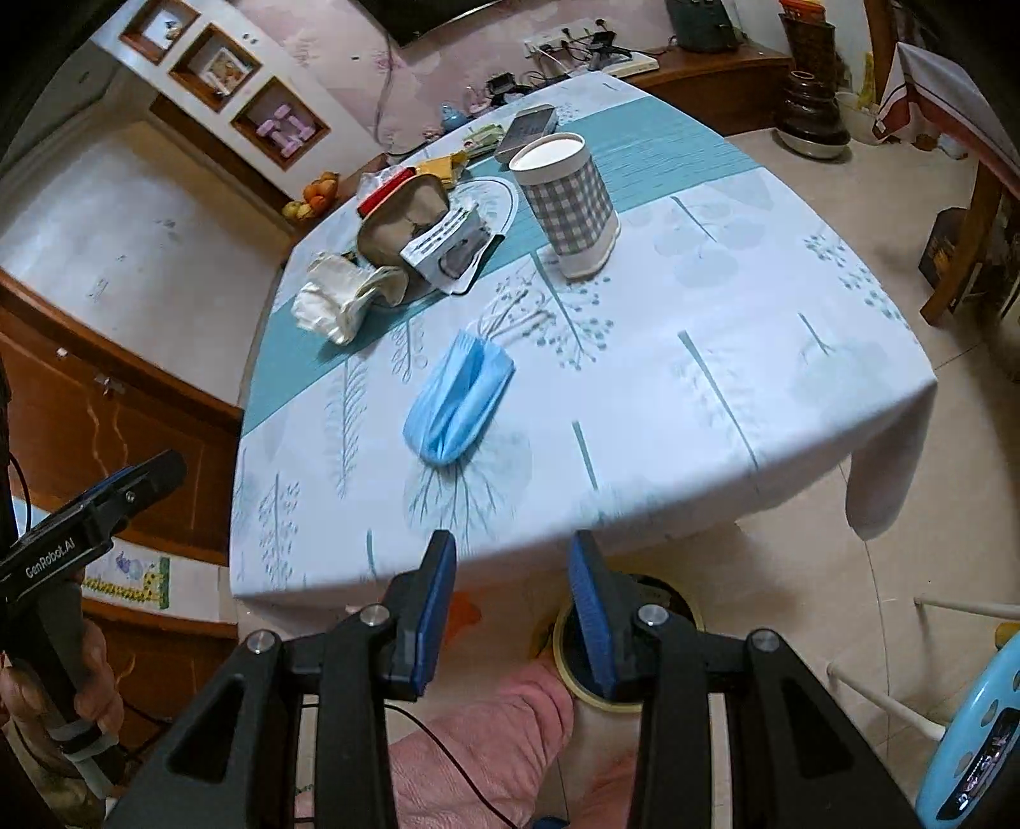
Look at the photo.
Should the photographer's focus distance for the checked paper cup near (570, 204) be set farther or nearer compared with that for the orange stool near (465, 612)?
Nearer
If your eyes travel down the frame, which of the checked paper cup near (570, 204) or the orange stool near (465, 612) is the final one they meet?
The orange stool
